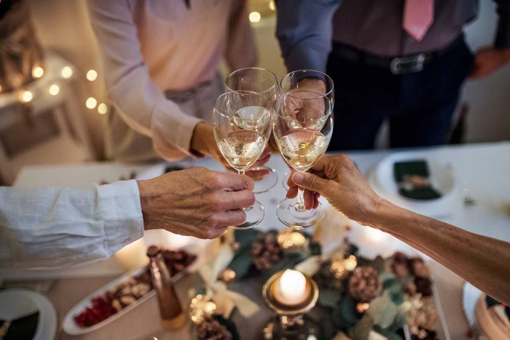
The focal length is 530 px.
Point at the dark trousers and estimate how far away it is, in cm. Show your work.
Position in the image: (396, 101)
Edges: (335, 113), (459, 87)
Size in pixels = √((459 - 335)² + (113 - 87)²) = 127 px
Actual size ≈ 32.9 cm
Depth = focal length × actual size / size in pixels = 530 × 32.9 / 127 = 137.3 cm
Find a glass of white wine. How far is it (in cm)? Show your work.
Position in the image: (243, 136)
Edges: (239, 92), (251, 227)
Size in pixels = √((251 - 239)² + (227 - 92)²) = 136 px
Actual size ≈ 21.3 cm
Depth = focal length × actual size / size in pixels = 530 × 21.3 / 136 = 83.0 cm
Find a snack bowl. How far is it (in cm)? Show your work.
Position in the image: (103, 291)
Edges: (62, 327), (196, 258)
Size in pixels = √((196 - 62)² + (327 - 258)²) = 151 px
Actual size ≈ 27.5 cm
Depth = focal length × actual size / size in pixels = 530 × 27.5 / 151 = 96.5 cm
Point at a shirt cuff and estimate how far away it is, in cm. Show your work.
Position in the image: (120, 213)
Edges: (119, 181), (122, 247)
Size in pixels = √((122 - 119)² + (247 - 181)²) = 66 px
Actual size ≈ 9.8 cm
Depth = focal length × actual size / size in pixels = 530 × 9.8 / 66 = 78.7 cm
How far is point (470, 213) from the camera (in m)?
1.123
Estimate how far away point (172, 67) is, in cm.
123.3
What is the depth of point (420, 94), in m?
1.317
